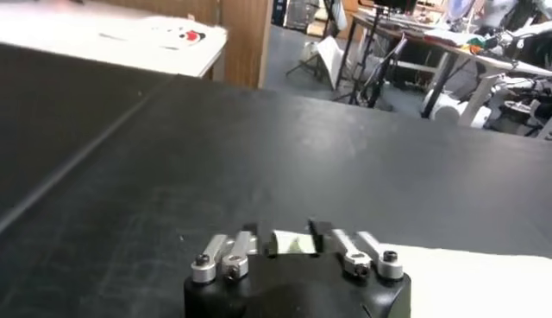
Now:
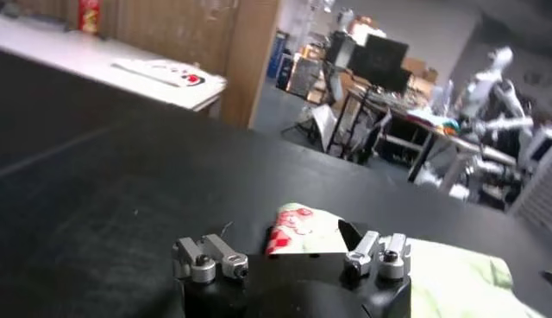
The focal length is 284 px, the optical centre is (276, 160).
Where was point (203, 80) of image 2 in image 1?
[203, 36]
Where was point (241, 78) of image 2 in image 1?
[242, 23]
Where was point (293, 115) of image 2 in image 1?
[296, 53]
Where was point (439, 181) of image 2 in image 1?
[461, 106]
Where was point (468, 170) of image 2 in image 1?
[494, 89]
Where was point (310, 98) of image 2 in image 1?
[310, 30]
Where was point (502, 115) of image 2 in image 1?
[530, 19]
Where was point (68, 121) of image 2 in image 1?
[73, 122]
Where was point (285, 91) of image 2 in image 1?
[282, 26]
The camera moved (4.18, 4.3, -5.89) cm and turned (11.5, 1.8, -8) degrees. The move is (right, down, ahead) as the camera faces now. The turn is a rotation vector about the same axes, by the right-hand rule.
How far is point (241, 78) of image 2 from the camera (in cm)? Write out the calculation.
In image 1: (242, 23)
Lens distortion: small
Corrected for the turn = (242, 23) rotated by (-11.5, -1.8, 8) degrees = (250, 84)
Disparity in x = 250 - 241 = 9 px, too small to triangulate
Depth by eye ≈ 113.4 cm
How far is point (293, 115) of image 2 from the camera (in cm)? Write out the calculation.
In image 1: (296, 53)
Lens distortion: small
Corrected for the turn = (296, 53) rotated by (-11.5, -1.8, 8) degrees = (296, 117)
Disparity in x = 296 - 293 = 3 px, too small to triangulate
Depth by eye ≈ 449.0 cm
